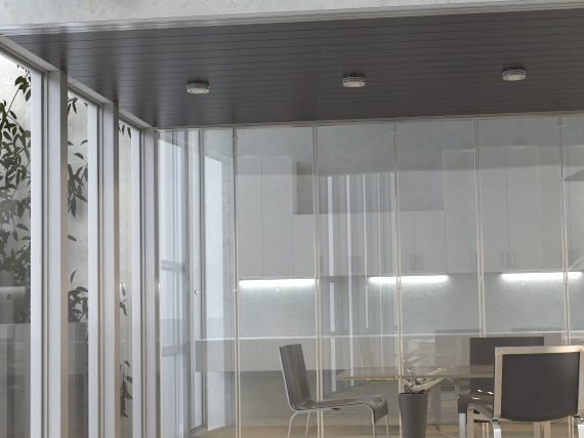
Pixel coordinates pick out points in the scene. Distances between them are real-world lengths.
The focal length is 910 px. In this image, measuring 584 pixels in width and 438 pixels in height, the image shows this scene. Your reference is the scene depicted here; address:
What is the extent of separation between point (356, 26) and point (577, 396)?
2.41 m

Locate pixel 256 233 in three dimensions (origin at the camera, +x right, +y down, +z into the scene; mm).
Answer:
(-286, 119, 7521)

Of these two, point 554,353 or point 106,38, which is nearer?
point 554,353

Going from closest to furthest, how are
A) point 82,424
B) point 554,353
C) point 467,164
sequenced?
point 554,353 < point 82,424 < point 467,164

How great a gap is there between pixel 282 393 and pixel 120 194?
6.69ft

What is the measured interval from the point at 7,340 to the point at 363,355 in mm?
2943

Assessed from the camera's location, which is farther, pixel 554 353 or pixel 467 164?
pixel 467 164

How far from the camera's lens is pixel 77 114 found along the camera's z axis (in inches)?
256

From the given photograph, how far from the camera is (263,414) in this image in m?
7.37

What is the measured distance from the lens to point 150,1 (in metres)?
4.93

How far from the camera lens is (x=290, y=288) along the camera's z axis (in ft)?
24.4

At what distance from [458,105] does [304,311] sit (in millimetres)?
2067

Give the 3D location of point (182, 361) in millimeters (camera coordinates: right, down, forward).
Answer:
(-892, 1173, 7548)

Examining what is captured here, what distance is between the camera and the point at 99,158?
683cm

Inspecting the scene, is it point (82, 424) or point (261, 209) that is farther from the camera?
point (261, 209)

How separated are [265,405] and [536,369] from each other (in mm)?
2988

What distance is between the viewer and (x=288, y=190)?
7.54 metres

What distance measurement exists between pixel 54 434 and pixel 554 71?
3.96 m

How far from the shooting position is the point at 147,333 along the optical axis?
7.60 meters

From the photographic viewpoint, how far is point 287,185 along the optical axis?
7542mm

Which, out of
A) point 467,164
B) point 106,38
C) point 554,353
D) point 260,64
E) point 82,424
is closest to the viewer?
point 554,353

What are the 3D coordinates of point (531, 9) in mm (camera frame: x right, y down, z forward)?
(1243, -1089, 4678)

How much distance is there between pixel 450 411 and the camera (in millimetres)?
7126
